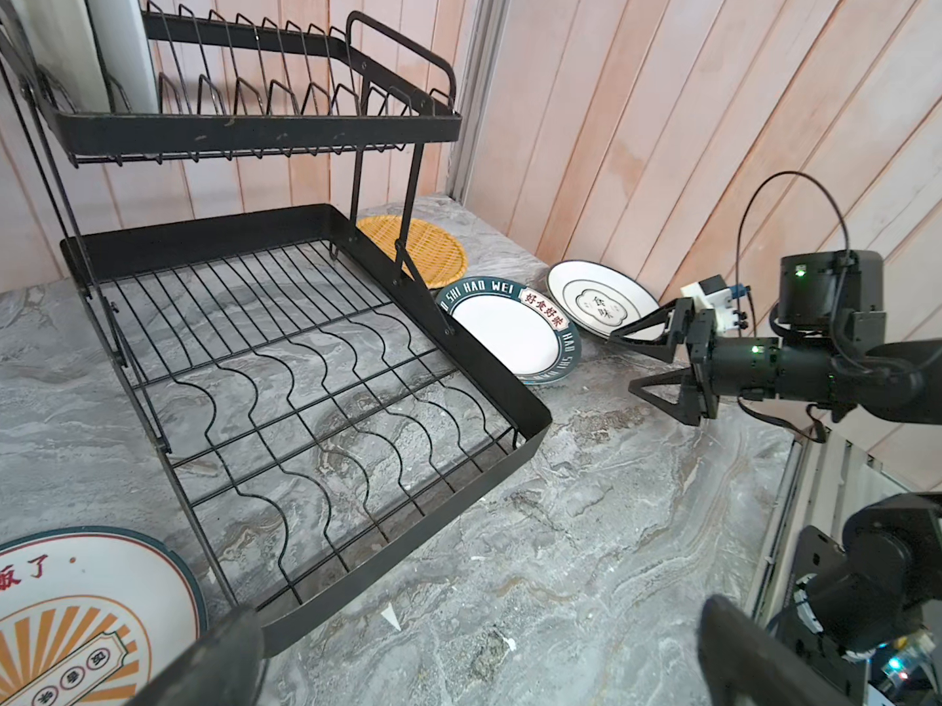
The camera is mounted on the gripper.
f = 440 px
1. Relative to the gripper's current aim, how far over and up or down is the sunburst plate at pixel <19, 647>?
0.27m to the left, then 0.17m down
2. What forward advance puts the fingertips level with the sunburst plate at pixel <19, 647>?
~0.11m
